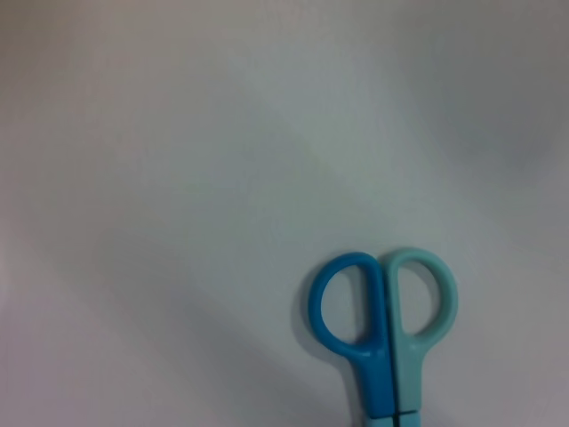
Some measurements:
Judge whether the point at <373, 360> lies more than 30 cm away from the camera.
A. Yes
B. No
B
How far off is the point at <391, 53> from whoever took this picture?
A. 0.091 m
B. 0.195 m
B
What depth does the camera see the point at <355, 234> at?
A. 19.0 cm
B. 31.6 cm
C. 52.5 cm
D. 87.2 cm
A
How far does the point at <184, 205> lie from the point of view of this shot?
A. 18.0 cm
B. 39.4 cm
A
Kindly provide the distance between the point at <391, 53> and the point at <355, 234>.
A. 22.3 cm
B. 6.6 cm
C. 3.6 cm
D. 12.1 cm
B
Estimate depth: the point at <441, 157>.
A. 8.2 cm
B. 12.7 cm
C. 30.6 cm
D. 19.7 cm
D
